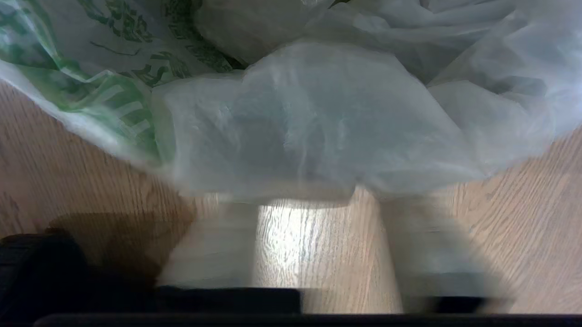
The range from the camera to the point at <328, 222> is 46.3 centimeters.
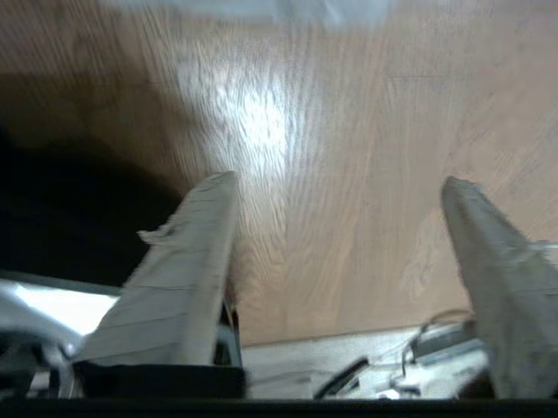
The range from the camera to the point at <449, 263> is 79.4 centimeters.
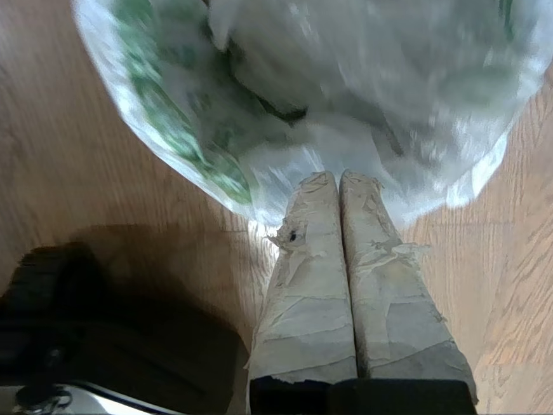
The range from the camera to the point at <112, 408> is 37.4 centimeters.
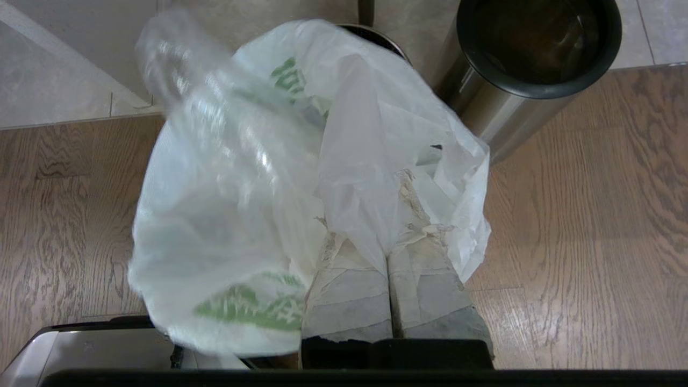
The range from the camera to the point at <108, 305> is 72.1 centimeters.
